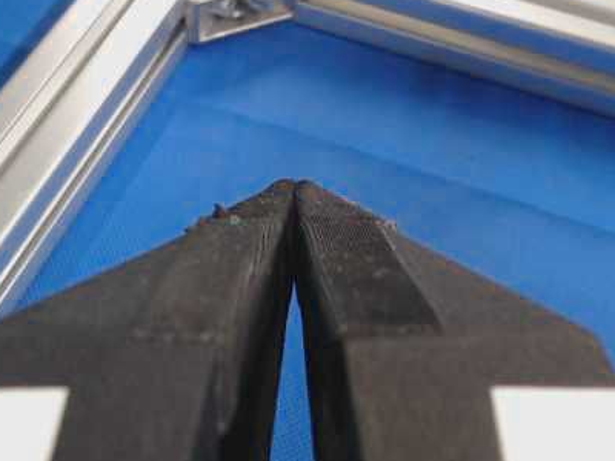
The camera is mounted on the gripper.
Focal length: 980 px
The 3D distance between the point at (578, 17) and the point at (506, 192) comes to 0.060 meters.
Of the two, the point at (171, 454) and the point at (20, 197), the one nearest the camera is the point at (171, 454).
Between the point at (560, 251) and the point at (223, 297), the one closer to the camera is the point at (223, 297).
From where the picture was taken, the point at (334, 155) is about 0.296 meters away.
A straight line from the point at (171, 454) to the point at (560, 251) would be 0.231 meters long.
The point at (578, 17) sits 0.299 meters from the camera.
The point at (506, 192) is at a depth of 0.293 meters.
